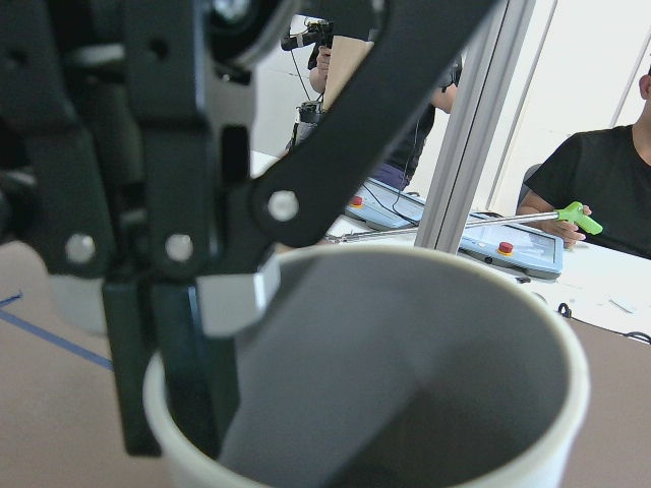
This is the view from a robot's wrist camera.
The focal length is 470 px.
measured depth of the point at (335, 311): 13 cm
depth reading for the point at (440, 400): 13 cm
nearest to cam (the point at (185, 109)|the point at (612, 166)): the point at (185, 109)
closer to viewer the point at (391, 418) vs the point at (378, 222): the point at (391, 418)
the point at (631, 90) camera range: 215 cm
